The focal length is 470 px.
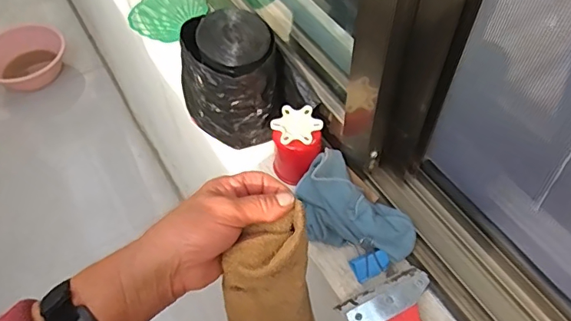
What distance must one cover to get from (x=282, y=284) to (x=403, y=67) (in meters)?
0.214

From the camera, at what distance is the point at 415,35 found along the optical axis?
0.388 meters

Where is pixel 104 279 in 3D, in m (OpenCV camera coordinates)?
(-0.120, 0.079, 0.311)

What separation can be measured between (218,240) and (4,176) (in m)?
1.524

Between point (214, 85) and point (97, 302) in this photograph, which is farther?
point (214, 85)

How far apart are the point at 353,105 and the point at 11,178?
4.622ft

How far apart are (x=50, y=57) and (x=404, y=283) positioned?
1741mm

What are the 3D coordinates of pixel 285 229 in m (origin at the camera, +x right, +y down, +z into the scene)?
(0.000, 0.053, 0.357)

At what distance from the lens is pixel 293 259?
357 mm

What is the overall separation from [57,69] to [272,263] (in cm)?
171.4

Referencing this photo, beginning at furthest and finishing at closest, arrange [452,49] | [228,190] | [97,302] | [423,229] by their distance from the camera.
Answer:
[423,229] → [452,49] → [228,190] → [97,302]

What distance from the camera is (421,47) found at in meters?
0.392

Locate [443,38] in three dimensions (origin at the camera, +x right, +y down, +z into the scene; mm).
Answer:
(127, -98, 374)

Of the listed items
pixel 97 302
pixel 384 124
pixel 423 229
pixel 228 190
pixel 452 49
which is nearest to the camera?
pixel 97 302

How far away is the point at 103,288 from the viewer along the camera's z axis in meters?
0.307

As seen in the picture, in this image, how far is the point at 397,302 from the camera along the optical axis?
0.471 metres

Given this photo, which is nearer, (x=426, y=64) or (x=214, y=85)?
(x=426, y=64)

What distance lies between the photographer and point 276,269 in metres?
0.343

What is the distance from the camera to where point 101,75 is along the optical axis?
1.877 metres

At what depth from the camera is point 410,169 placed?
530 mm

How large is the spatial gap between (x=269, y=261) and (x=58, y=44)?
170.3 centimetres

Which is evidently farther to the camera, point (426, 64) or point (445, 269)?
point (445, 269)

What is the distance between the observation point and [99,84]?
1883 mm
